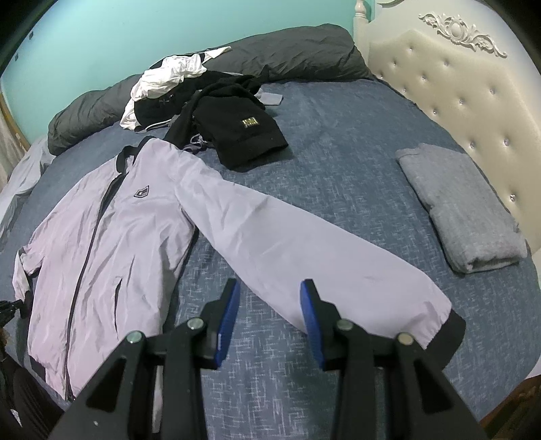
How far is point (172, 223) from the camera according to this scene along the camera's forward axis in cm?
32.0

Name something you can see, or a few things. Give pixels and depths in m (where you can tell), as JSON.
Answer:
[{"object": "blue woven bedspread", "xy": [355, 190], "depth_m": 0.351}, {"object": "black cuff", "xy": [446, 335]}, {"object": "folded grey towel", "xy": [463, 210]}]

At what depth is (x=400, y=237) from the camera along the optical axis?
280 mm

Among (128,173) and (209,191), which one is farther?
(128,173)

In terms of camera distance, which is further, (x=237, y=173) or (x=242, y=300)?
(x=237, y=173)

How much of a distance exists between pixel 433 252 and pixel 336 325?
0.29 m

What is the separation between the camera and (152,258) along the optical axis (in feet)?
0.91

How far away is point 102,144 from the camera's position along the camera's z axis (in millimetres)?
600

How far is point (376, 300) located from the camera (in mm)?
203

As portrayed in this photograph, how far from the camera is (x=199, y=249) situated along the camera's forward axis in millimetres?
319

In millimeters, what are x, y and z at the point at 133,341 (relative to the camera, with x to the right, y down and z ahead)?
(-54, 42, 60)

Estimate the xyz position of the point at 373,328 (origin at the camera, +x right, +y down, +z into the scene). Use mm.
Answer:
(110, 101, 185)

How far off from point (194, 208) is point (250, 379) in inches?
9.98

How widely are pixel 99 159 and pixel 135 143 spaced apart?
6.84 inches

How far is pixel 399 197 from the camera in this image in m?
0.33

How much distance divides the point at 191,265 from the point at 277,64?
0.81 m

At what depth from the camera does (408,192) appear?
327mm

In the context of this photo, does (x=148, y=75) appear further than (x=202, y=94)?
Yes
